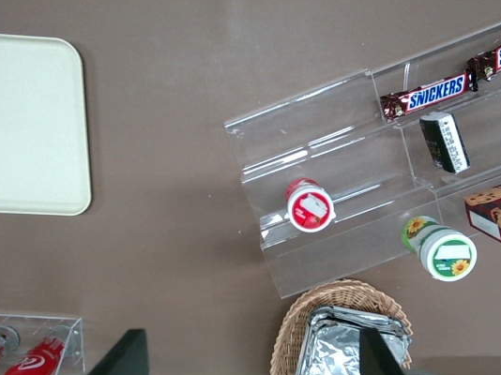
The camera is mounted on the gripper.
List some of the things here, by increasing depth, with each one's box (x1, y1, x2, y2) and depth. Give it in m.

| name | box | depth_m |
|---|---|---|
| white tub with green label | [402, 216, 477, 282] | 0.370 |
| white tub with red label | [286, 178, 335, 232] | 0.408 |
| small black box | [419, 112, 470, 173] | 0.443 |
| chocolate bar | [380, 72, 472, 122] | 0.494 |

